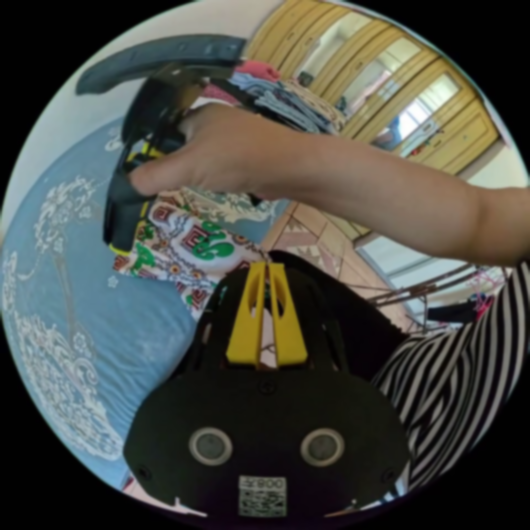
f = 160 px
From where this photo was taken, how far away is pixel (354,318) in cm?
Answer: About 26.6 cm
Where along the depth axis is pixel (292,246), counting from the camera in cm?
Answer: About 116.9 cm
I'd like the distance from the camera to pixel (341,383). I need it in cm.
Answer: About 4.6 cm
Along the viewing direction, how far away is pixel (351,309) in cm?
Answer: About 28.1 cm
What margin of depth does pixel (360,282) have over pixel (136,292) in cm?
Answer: About 118.9 cm
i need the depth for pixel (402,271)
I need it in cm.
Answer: About 138.2 cm
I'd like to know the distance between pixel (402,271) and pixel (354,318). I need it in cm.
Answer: About 179.5 cm
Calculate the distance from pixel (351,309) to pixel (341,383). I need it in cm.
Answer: About 27.7 cm
